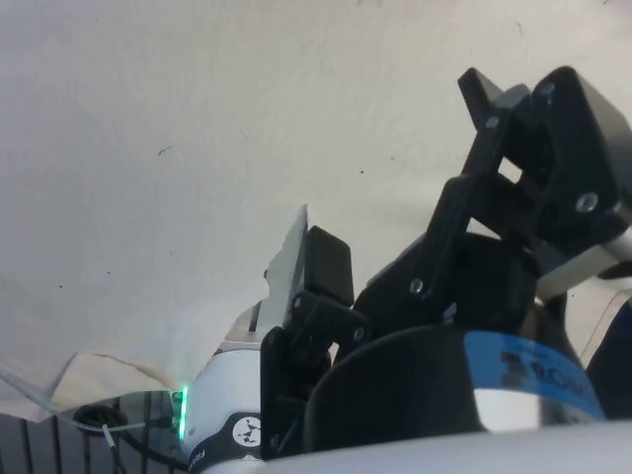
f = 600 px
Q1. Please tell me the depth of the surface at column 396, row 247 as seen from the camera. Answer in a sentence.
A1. Seen from the camera, the surface at column 396, row 247 lies at a depth of 677 mm.

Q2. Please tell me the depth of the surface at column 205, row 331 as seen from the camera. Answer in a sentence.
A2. Seen from the camera, the surface at column 205, row 331 lies at a depth of 718 mm.

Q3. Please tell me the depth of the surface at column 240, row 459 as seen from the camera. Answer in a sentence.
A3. Seen from the camera, the surface at column 240, row 459 lies at a depth of 648 mm.

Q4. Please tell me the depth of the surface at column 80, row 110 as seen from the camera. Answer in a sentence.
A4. Seen from the camera, the surface at column 80, row 110 lies at a depth of 556 mm.

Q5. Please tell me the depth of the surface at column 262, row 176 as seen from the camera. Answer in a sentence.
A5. Seen from the camera, the surface at column 262, row 176 lies at a depth of 611 mm.

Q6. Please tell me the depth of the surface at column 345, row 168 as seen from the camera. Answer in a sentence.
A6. Seen from the camera, the surface at column 345, row 168 lies at a depth of 612 mm.

